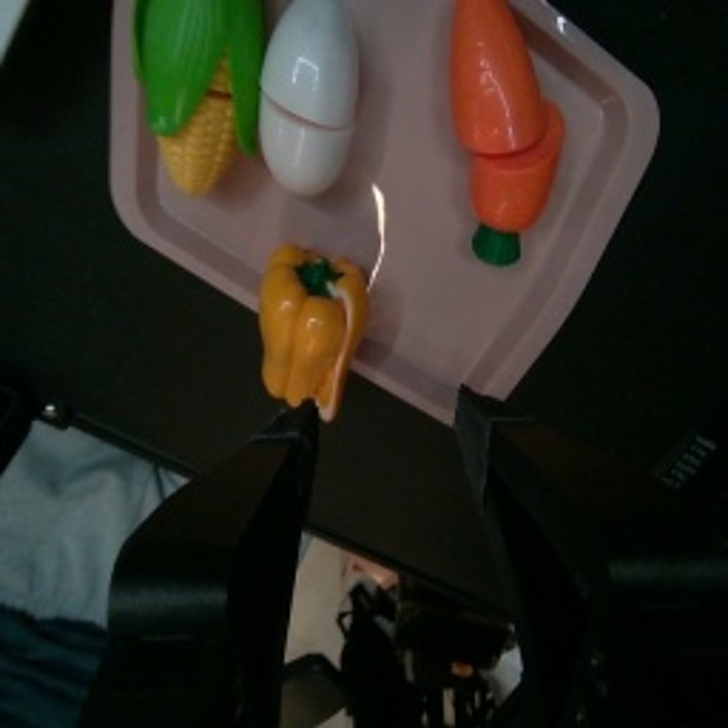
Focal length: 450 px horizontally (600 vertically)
**Need the farther of the squash at pixel [305, 328] and the carrot at pixel [499, 100] from the camera.**
The squash

**What depth does the camera see pixel [123, 177] at?**
Approximately 21.5 centimeters

**depth from camera for the corn cob at pixel [189, 89]**
Approximately 16.7 centimeters

**Guess how far pixel [433, 530] is from the lens.**
Approximately 29.1 centimeters

